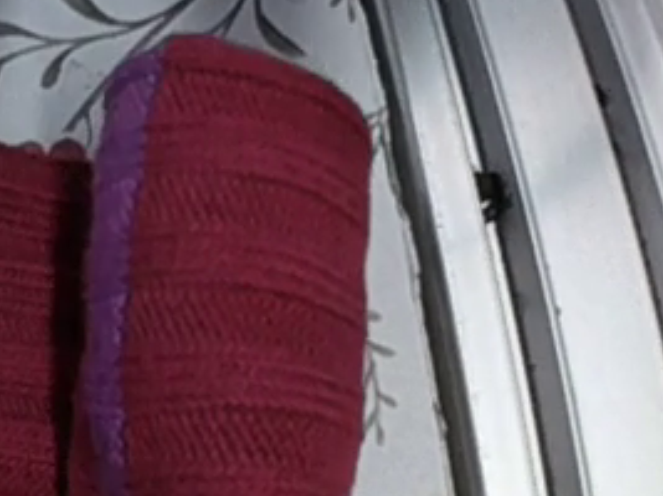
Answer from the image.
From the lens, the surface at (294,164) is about 10 centimetres away.
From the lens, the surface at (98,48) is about 13 centimetres away.
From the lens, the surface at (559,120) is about 15 centimetres away.
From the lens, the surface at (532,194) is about 14 centimetres away.
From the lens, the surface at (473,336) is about 13 centimetres away.
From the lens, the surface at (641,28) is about 16 centimetres away.
